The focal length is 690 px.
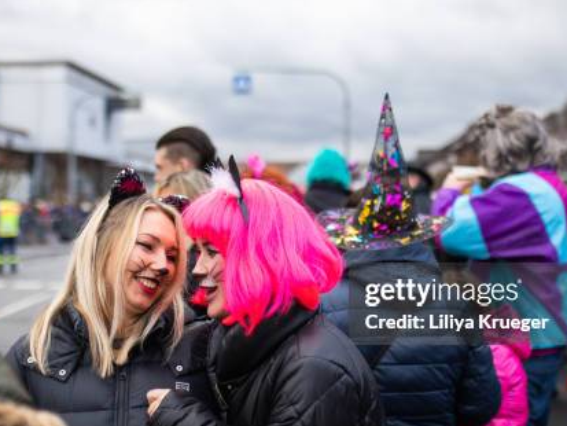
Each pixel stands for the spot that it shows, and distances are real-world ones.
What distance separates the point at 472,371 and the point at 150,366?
1188 mm

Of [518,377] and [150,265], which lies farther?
[518,377]

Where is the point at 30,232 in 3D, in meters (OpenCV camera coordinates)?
(-10.86, 0.86, 29.50)

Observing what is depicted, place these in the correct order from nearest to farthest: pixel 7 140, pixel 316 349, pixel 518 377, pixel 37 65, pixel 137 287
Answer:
pixel 316 349 → pixel 137 287 → pixel 518 377 → pixel 7 140 → pixel 37 65

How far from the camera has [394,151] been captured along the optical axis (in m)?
2.80

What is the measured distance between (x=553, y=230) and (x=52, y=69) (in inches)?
2465

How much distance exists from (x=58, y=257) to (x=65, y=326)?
2186 cm

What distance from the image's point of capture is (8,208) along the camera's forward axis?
17.2 metres

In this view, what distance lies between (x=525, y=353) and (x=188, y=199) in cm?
160

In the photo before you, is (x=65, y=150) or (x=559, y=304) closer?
(x=559, y=304)

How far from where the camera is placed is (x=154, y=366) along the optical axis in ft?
7.09

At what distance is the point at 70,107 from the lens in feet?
202

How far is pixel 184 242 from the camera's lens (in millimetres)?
2425

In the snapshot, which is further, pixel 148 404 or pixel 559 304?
pixel 559 304

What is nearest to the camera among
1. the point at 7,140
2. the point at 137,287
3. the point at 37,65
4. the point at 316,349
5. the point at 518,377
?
the point at 316,349

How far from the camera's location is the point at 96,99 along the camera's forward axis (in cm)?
6651

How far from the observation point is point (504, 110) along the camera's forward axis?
365 centimetres

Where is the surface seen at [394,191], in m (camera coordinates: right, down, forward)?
(0.45, -0.09, 2.79)

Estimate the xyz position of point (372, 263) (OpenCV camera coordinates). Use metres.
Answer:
(0.34, 0.19, 2.60)

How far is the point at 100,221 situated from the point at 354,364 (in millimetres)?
1063

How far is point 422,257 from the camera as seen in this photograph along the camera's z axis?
2.60 metres

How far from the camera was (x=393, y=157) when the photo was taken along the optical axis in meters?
2.80

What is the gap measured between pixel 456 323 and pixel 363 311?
0.34 meters
